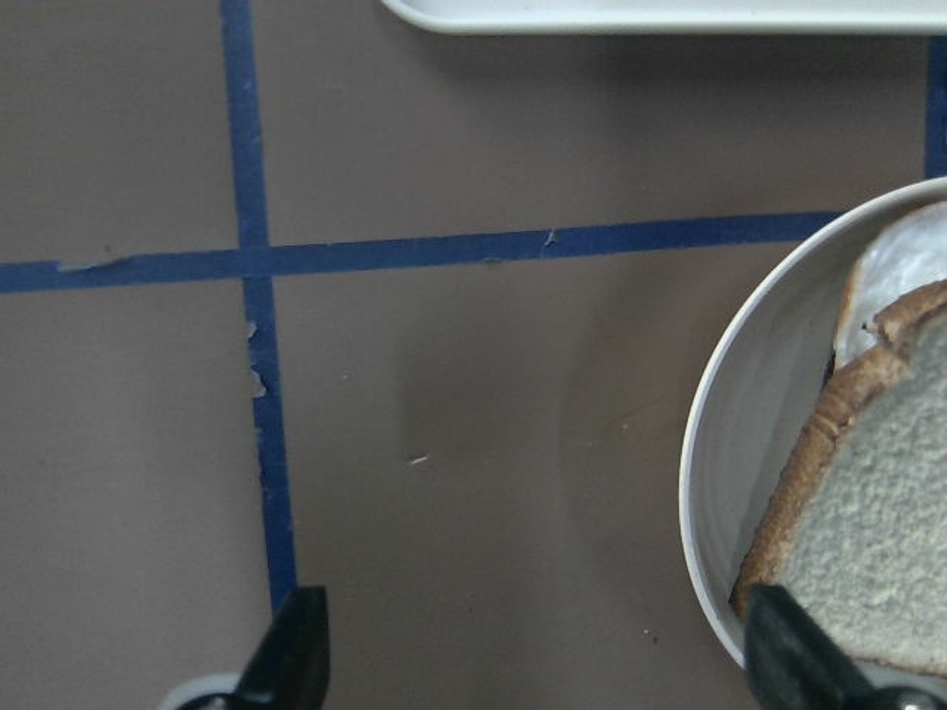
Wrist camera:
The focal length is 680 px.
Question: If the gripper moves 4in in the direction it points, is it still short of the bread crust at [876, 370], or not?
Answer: no

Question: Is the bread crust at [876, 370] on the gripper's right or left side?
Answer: Right, I think.

